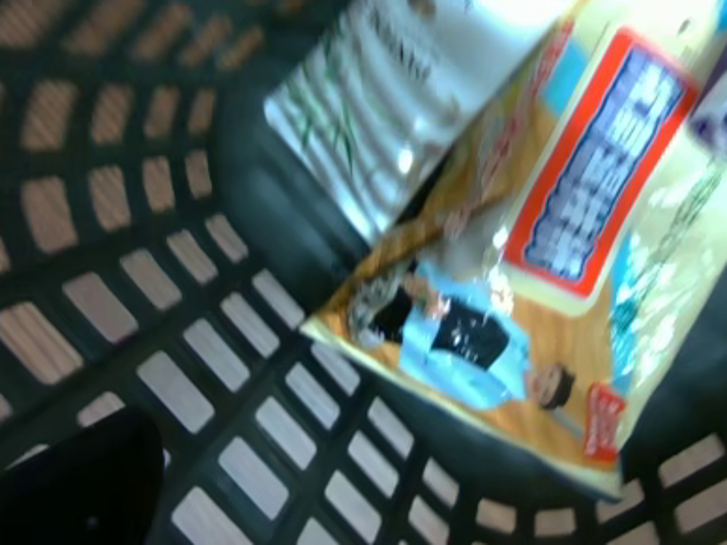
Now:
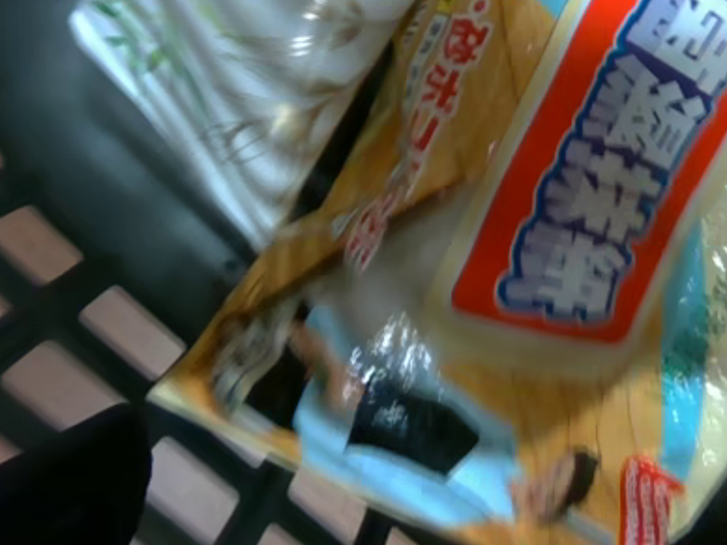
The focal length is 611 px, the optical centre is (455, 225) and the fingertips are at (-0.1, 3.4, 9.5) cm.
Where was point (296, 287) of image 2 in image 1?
[407, 254]
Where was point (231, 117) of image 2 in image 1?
[373, 162]
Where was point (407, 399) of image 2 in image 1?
[473, 313]
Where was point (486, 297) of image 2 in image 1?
[518, 254]
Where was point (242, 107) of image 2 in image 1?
[383, 156]
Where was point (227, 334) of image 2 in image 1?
[357, 287]
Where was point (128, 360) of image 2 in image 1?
[279, 315]
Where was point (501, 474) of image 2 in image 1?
[520, 367]
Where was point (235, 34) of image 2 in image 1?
[387, 117]
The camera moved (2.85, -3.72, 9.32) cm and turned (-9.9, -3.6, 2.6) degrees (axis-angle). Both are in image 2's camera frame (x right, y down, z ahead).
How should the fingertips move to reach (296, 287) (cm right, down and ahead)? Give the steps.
Same point in image 1: (407, 254)
Lens distortion: small
Without the rotation = (407, 254) rotated by (9.9, 3.6, -2.6) degrees = (444, 149)
Shift in x = 444 - 296 = 148 px
Pixels from centre = 444 - 455 = -11 px
Depth = (focal length * move right - pixels from centre * move ahead) / shift = (611 * 2.85 - (-11) * 9.32) / 148 = (1741.35 - (-102.52)) / 148 = 1843.87 / 148 = 12.5 cm
Right of the camera = (x - centre x) * depth / focal length = (296 - 455) * 12.5 / 611 = -3.3 cm
Down from the camera = (y - centre y) * depth / focal length = (287 - 225) * 12.5 / 611 = 1.3 cm
Offset = (right, down, depth) - fingertips = (-3.3, 1.3, 12.5) - (-0.1, 3.4, 9.5) = (-3.2, -2.1, 3.0) cm
Would the fingertips close on that exact spot? no
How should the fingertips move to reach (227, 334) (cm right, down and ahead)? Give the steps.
Same point in image 1: (357, 287)
Lens distortion: small
Without the rotation = (357, 287) rotated by (9.9, 3.6, -2.6) degrees = (397, 185)
Shift in x = 397 - 227 = 170 px
Pixels from centre = 397 - 455 = -58 px
Depth = (focal length * move right - pixels from centre * move ahead) / shift = (611 * 2.85 - (-58) * 9.32) / 170 = (1741.35 - (-540.56)) / 170 = 2281.91 / 170 = 13.4 cm
Right of the camera = (x - centre x) * depth / focal length = (227 - 455) * 13.4 / 611 = -5.0 cm
Down from the camera = (y - centre y) * depth / focal length = (334 - 225) * 13.4 / 611 = 2.4 cm
Offset = (right, down, depth) - fingertips = (-5.0, 2.4, 13.4) - (-0.1, 3.4, 9.5) = (-4.9, -1.0, 3.9) cm
Would the fingertips close on that exact spot? no
